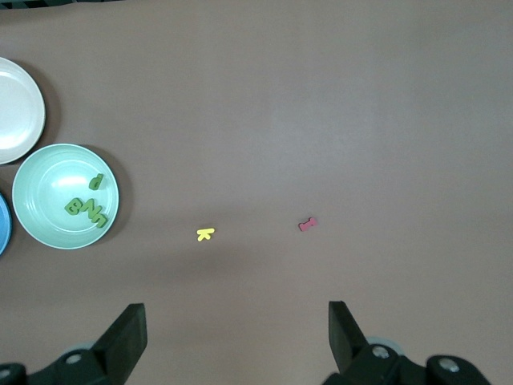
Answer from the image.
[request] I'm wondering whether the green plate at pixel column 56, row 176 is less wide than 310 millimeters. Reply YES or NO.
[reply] YES.
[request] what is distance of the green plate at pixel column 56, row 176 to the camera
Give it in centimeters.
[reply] 59.2 centimeters from the camera.
